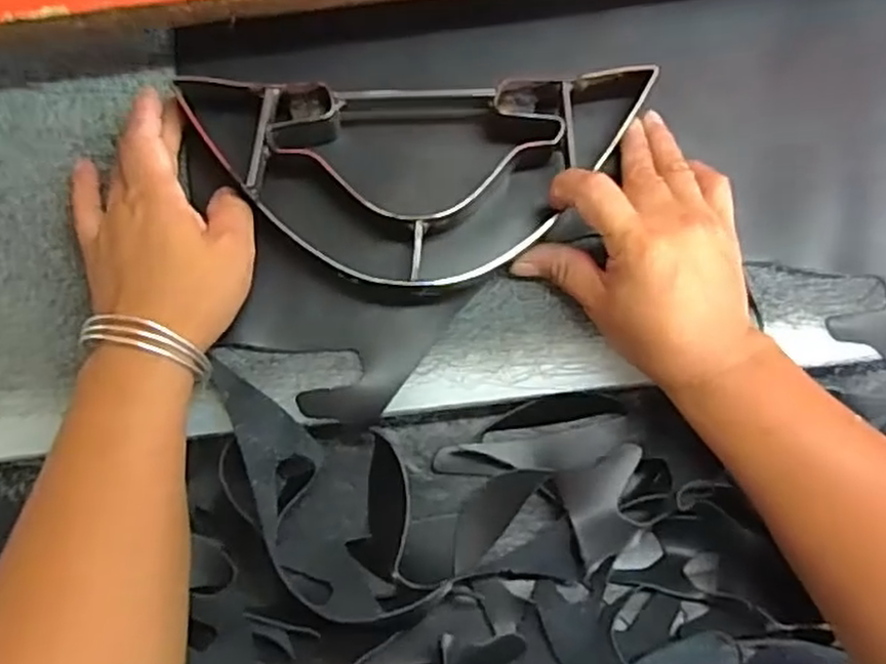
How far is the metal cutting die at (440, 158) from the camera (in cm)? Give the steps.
Edges: (172, 80), (660, 71)
True span ~ 27.0 cm
Apparent span = sqrt((660 - 172)**2 + (80 - 71)**2) = 488 px
Focal length ~ 750 px
Distance = focal length * true span / apparent span = 750 * 27.0 / 488 = 41.5 cm
